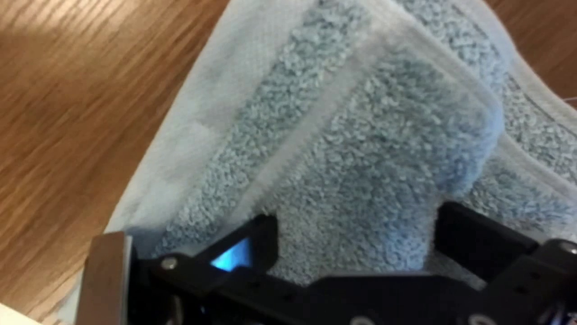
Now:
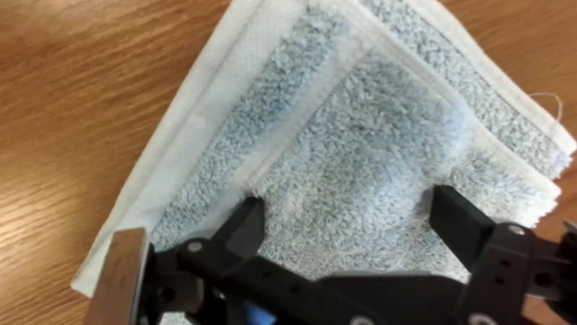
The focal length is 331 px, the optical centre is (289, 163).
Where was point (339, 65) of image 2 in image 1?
moved
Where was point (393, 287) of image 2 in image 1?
on the gripper
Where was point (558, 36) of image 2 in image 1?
out of view
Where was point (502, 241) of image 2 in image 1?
on the gripper
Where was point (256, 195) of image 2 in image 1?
moved
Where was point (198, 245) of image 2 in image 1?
on the gripper
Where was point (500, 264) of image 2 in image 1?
on the gripper
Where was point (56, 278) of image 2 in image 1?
out of view
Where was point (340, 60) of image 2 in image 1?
moved
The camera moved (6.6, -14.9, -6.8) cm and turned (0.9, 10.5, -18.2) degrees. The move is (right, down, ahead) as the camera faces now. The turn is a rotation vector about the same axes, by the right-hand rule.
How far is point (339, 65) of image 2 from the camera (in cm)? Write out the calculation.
In image 1: it moved, so can't triangulate
Depth by eye ≈ 12.8 cm
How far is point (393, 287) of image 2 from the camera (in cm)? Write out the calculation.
In image 1: it moves with the camera, so can't triangulate
Depth by eye ≈ 8.7 cm
